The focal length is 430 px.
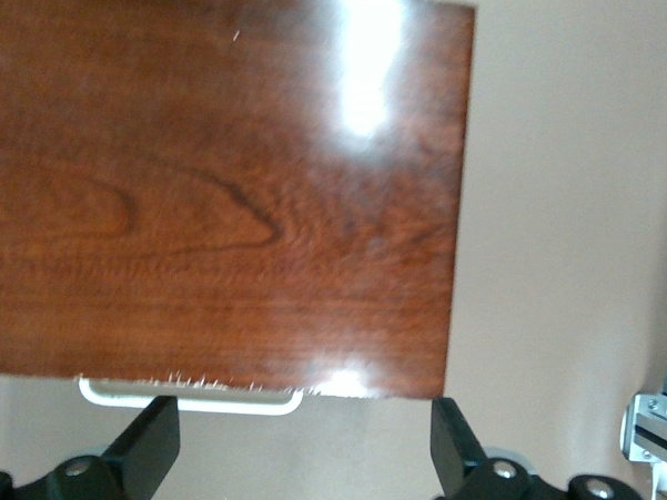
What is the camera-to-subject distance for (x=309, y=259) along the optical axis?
0.886ft

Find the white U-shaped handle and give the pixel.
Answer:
(190,396)

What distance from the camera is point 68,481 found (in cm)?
10.3

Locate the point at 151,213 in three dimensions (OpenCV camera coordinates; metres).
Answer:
(-0.111, -0.022, 0.263)

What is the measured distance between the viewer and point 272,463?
47.9cm

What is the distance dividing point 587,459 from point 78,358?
55.3 centimetres

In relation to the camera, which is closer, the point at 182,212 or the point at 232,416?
the point at 182,212

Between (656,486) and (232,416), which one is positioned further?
(656,486)

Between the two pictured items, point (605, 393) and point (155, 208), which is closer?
point (155, 208)

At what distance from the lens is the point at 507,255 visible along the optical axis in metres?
0.500

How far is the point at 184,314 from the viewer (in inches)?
10.41

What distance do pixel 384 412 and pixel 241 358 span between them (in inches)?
10.89

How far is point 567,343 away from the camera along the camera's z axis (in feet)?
1.654

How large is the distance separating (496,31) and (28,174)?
1.613 feet

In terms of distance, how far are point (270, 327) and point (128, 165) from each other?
0.433 feet

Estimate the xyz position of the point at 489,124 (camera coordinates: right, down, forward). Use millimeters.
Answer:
(181, -145, 499)

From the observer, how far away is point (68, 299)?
25.9 cm

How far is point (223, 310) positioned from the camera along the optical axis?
26.6 centimetres
